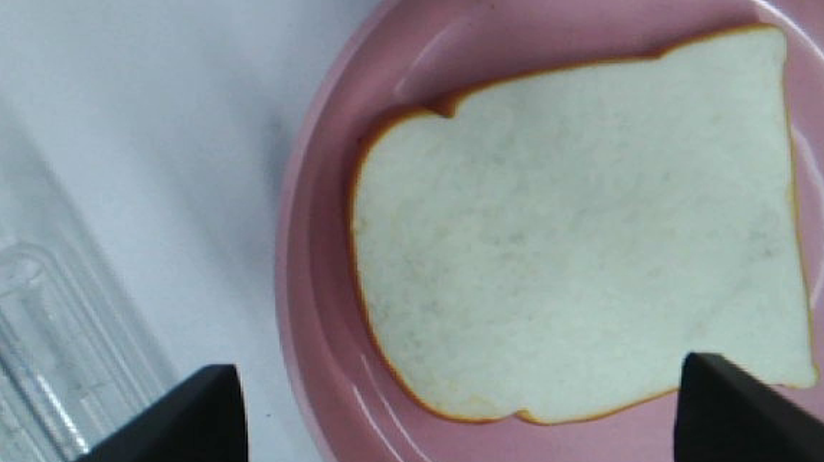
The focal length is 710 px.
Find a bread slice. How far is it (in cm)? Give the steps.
Location: (585, 228)
Edges: (357, 268), (794, 204)
Span in pixels = sqrt((794 - 357)^2 + (268 - 204)^2) = 442 px
Actual span: about 12.7 cm
Depth = focal length * actual span / span in pixels = 710 * 12.7 / 442 = 20.4 cm
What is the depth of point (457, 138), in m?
0.195
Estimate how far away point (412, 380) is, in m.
0.203
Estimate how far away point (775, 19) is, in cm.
21.0
